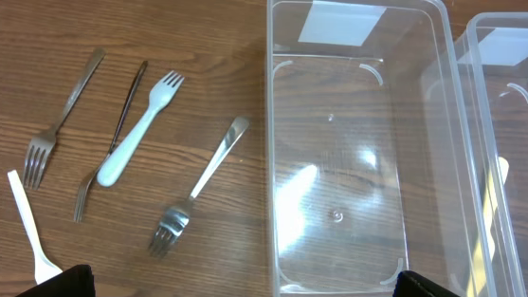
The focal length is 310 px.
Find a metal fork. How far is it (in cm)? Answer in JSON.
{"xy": [175, 217], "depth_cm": 33.7}
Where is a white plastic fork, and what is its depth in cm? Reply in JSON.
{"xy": [163, 91], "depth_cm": 36.4}
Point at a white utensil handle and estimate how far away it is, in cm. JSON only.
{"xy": [113, 167], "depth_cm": 34.0}
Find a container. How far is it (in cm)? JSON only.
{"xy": [373, 199], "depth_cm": 36.3}
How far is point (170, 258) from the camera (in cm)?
32.9
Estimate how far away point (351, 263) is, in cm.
34.3
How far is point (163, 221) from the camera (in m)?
0.34
